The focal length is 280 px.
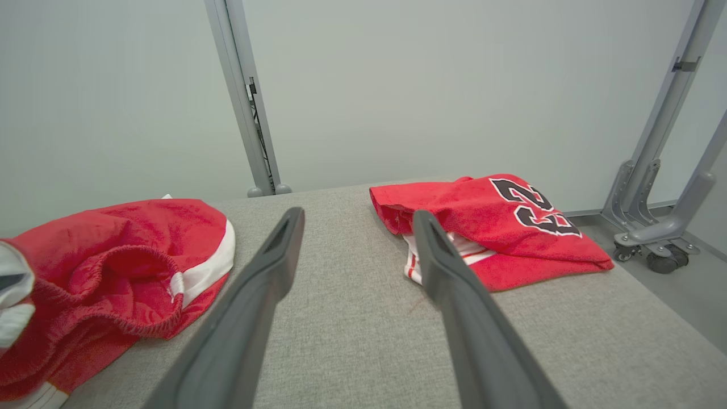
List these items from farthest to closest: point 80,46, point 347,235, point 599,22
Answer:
point 599,22, point 80,46, point 347,235

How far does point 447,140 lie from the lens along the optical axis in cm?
69.9

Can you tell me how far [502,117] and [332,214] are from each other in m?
0.56

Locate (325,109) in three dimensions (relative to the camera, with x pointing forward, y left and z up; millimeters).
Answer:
(630, 82, 206)

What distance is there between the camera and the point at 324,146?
67.1cm

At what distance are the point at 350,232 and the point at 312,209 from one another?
8.3cm

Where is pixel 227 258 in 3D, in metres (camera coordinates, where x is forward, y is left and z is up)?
(0.273, 0.133, -0.058)

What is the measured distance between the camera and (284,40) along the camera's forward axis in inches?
21.85

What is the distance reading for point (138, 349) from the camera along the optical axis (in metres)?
0.20

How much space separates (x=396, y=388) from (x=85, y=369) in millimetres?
213

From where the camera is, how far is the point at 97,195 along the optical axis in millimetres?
660

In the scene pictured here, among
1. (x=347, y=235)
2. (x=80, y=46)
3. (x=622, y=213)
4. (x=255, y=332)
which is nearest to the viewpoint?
(x=255, y=332)

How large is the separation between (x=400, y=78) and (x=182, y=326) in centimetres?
59.2

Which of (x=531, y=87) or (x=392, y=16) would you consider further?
(x=531, y=87)

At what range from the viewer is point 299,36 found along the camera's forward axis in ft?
1.82

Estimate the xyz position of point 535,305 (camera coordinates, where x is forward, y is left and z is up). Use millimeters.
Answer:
(225, -143, -87)

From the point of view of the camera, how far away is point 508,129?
0.70 metres

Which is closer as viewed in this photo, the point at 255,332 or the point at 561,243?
the point at 255,332

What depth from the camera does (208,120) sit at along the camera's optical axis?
611 millimetres

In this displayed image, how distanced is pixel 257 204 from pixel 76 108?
0.53 m

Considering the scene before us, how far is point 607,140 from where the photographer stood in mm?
751

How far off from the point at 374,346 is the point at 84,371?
0.663ft
